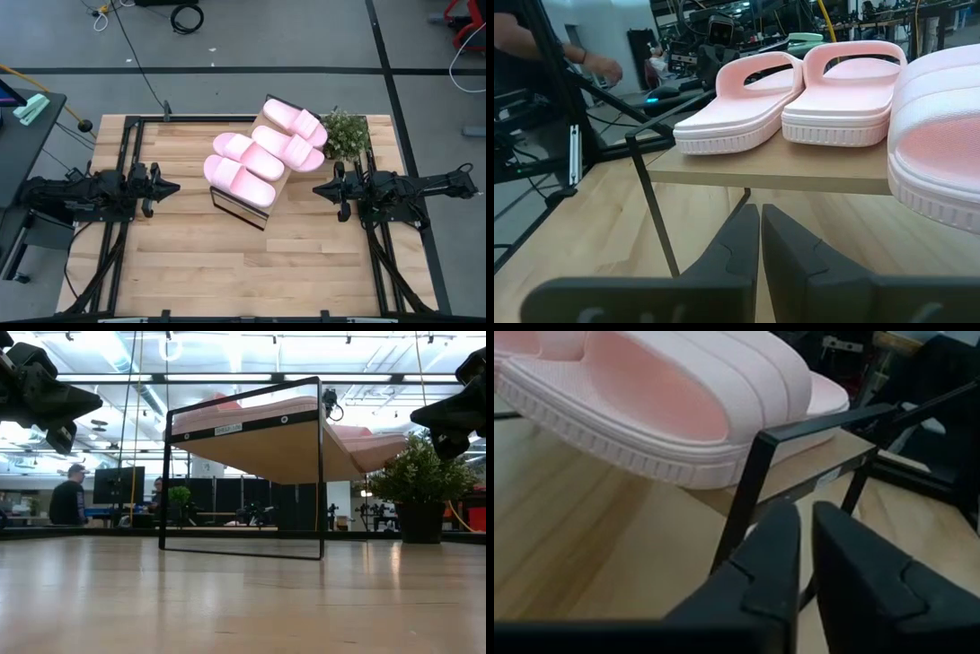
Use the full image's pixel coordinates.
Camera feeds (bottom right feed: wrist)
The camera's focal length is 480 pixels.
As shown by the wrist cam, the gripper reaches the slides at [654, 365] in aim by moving up.
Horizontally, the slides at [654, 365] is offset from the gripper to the left.
